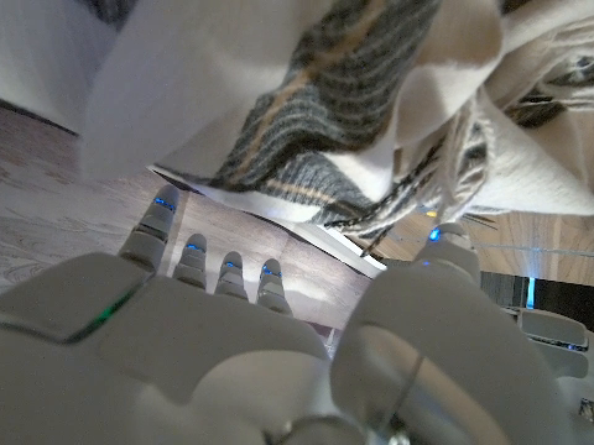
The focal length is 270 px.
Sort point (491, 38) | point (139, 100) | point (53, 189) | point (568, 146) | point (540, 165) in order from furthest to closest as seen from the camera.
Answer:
1. point (53, 189)
2. point (568, 146)
3. point (540, 165)
4. point (491, 38)
5. point (139, 100)

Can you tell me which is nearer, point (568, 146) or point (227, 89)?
point (227, 89)

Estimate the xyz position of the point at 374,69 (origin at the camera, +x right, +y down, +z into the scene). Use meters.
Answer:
(0.023, -0.043, 0.086)

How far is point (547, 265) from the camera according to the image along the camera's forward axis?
52.8cm

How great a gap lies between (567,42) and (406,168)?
0.337 feet

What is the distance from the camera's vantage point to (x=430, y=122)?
116mm

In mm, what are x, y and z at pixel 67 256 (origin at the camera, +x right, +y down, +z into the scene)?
(-276, 38, 308)

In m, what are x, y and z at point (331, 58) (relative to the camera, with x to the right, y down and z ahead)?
(0.010, -0.045, 0.085)

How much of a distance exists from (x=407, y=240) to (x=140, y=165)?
1.916 feet

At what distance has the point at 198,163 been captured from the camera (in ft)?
0.346

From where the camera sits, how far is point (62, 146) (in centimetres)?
31.9

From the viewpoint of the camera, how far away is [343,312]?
2.578 ft

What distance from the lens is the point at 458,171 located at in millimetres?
130

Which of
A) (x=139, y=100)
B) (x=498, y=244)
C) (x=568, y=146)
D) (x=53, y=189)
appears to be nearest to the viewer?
(x=139, y=100)

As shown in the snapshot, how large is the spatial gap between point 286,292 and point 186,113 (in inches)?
21.66

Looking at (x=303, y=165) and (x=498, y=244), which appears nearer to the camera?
(x=303, y=165)

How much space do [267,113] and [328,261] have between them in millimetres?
609

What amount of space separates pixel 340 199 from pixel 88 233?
0.331 meters

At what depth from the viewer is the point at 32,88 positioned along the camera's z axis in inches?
3.20

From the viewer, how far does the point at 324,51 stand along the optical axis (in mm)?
83

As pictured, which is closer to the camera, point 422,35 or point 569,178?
point 422,35

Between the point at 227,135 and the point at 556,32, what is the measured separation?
0.173 m

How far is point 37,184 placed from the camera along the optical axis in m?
0.298
